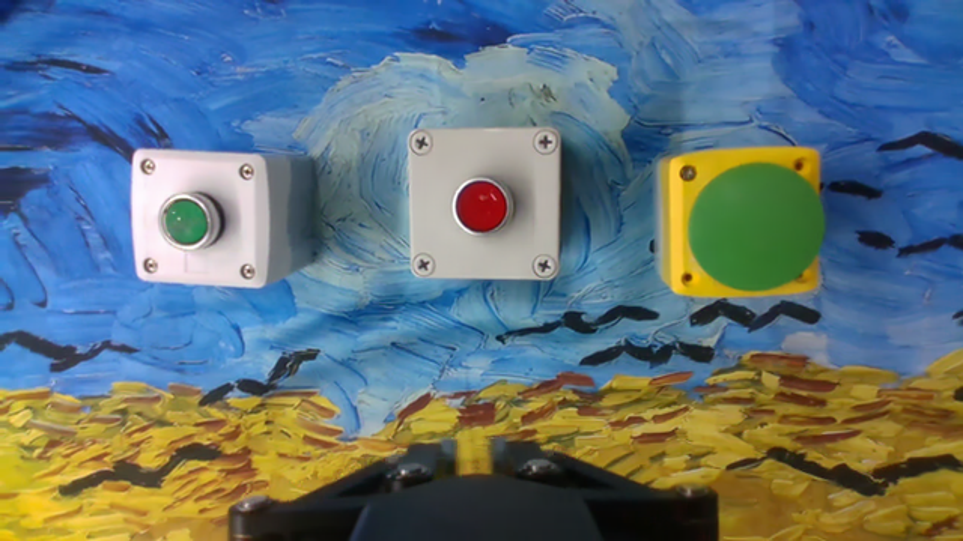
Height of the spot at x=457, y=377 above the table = 0.0cm
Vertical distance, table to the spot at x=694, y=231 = 8.1cm
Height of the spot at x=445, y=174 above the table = 8.2cm
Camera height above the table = 40.2cm
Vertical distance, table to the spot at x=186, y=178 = 7.1cm
